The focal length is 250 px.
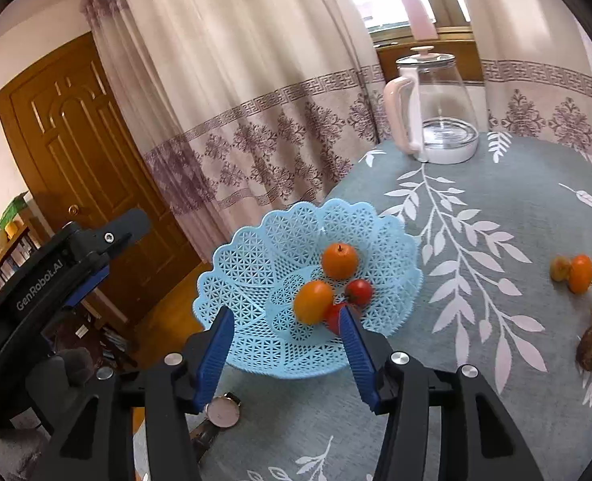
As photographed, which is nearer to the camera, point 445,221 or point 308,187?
point 445,221

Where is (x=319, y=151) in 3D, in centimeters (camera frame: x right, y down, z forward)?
(7.7, -28.1, 74.8)

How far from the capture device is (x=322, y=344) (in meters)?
0.209

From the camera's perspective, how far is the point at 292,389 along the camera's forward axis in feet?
0.612

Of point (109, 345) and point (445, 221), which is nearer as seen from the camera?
point (445, 221)

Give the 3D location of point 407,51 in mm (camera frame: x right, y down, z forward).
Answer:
(278, -466, 427)

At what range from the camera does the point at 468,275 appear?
20.6 cm

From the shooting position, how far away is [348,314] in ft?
0.354

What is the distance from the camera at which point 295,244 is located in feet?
1.002

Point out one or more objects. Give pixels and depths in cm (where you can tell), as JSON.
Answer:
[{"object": "glass kettle", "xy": [433, 112]}, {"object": "light-blue lattice basket", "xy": [265, 256], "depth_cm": 30.0}, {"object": "wristwatch", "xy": [223, 410], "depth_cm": 17.5}, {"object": "small yellowish fruit", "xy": [560, 268]}]

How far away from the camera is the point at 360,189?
0.375 metres

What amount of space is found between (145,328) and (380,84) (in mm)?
1881

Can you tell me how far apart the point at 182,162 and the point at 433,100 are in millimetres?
1280

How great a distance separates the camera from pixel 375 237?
258 millimetres

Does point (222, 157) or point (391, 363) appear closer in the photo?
point (391, 363)

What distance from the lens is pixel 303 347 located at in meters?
0.214

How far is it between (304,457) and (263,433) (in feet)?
0.140

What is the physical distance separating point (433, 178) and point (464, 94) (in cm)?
18.7
